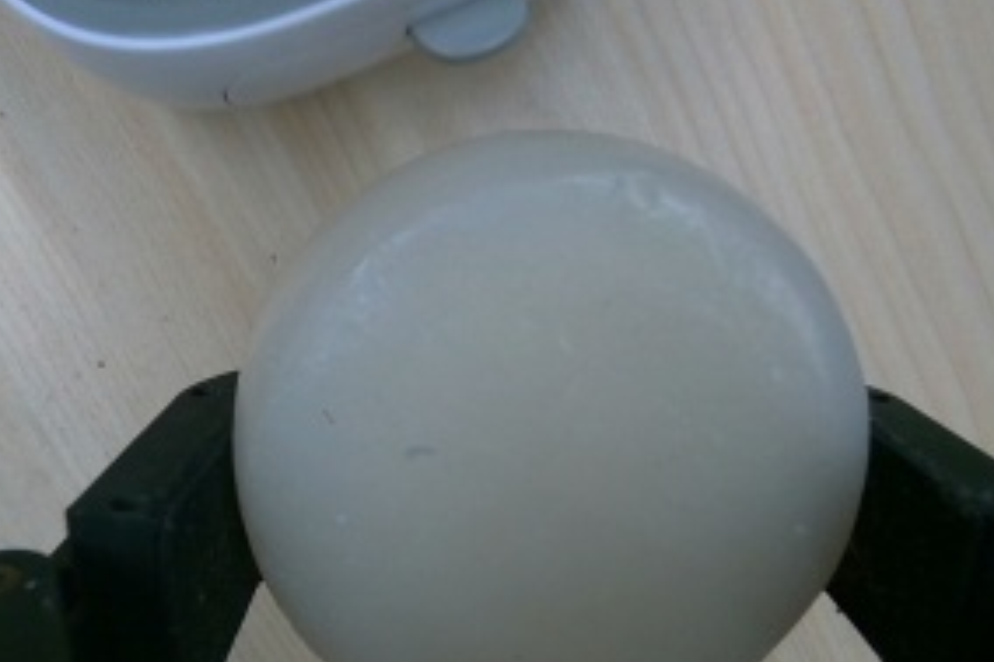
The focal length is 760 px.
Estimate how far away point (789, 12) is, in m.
0.184
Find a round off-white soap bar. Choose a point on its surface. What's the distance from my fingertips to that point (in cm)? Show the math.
Where the fingertips would meet: at (520, 429), depth ≈ 11.2 cm
Round off-white soap bar: at (551, 418), depth ≈ 7.2 cm
Ahead = object depth − fingertip depth = 7.2 − 11.2 = -4.0 cm
Right of the fingertips ≈ 0.0 cm
Down from the fingertips ≈ -0.4 cm
Straight-line distance = √(ahead² + right² + down²) = √((-4.0)² + 0.0² + (-0.4)²) = 4.0 cm
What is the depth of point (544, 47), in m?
0.172
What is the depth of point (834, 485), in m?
0.077
